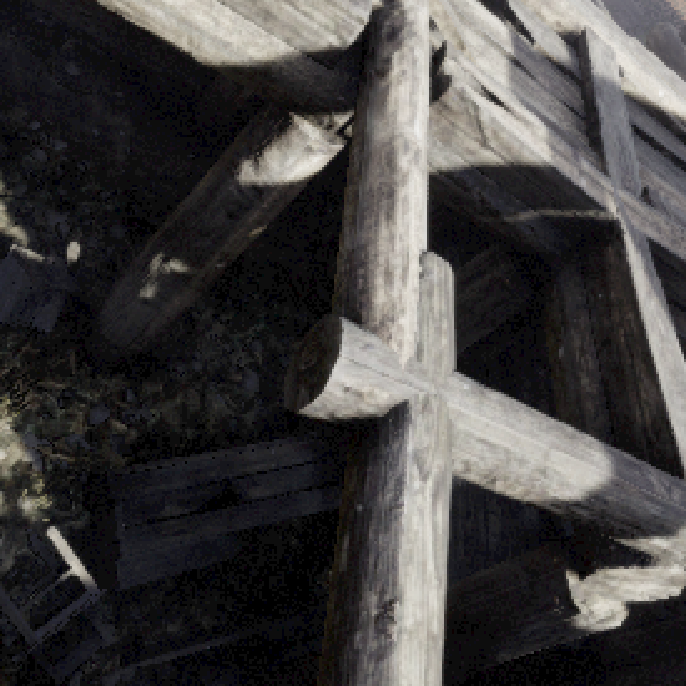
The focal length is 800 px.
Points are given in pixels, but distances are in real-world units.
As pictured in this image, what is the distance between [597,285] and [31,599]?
179 inches

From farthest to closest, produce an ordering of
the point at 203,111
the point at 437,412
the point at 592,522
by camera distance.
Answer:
the point at 203,111 → the point at 592,522 → the point at 437,412

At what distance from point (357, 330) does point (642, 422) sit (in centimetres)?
212

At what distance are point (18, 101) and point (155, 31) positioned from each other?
3.70 metres

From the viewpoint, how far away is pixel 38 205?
7.51 metres

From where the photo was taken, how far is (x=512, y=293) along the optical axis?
19.2 feet

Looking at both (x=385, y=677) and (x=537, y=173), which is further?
(x=537, y=173)

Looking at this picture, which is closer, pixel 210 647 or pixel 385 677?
pixel 385 677

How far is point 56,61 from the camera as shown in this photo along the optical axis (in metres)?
7.58

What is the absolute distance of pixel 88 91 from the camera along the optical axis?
25.9 feet

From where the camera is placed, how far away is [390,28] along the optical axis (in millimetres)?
4471

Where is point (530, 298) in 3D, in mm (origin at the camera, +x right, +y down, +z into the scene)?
(1438, -348, 5854)

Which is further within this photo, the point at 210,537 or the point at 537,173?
the point at 210,537

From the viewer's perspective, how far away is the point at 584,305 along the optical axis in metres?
5.19

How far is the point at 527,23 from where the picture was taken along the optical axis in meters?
5.98

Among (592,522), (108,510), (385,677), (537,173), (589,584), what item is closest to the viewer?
(385,677)

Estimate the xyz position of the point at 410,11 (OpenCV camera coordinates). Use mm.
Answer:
(419, -1963, 4560)

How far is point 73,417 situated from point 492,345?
11.8ft

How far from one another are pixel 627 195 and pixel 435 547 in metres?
3.56

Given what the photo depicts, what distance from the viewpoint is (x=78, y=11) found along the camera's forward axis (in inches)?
293

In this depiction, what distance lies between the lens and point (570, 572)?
4.51m

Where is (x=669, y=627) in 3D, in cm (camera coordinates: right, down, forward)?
(289, 247, 681)

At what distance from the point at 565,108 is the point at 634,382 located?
7.97 ft
